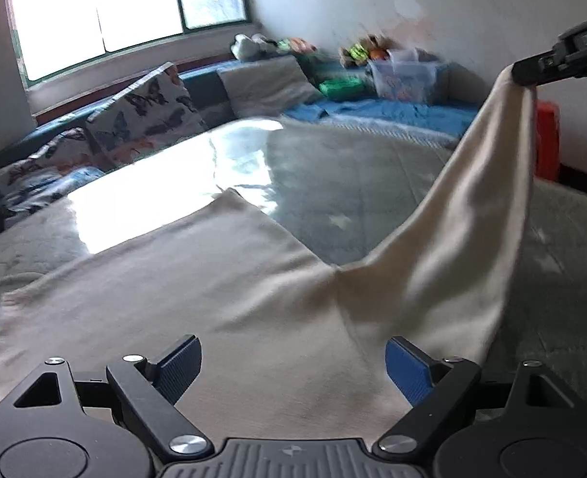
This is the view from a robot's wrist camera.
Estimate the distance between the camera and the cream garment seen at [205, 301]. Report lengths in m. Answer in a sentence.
The estimated depth of the cream garment seen at [205, 301] from the camera is 0.237 m.

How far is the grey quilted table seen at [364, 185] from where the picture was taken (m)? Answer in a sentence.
In this image, the depth of the grey quilted table seen at [364, 185] is roughly 0.362 m.

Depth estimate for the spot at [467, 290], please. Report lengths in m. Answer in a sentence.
The depth at the spot at [467, 290] is 0.188 m.

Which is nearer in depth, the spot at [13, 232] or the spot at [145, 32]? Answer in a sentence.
Comparing how far the spot at [13, 232] and the spot at [145, 32] are from the camera, the nearer is the spot at [13, 232].

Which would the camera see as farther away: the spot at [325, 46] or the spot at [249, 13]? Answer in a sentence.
Of the spot at [325, 46] and the spot at [249, 13], the more distant from the viewpoint is the spot at [249, 13].

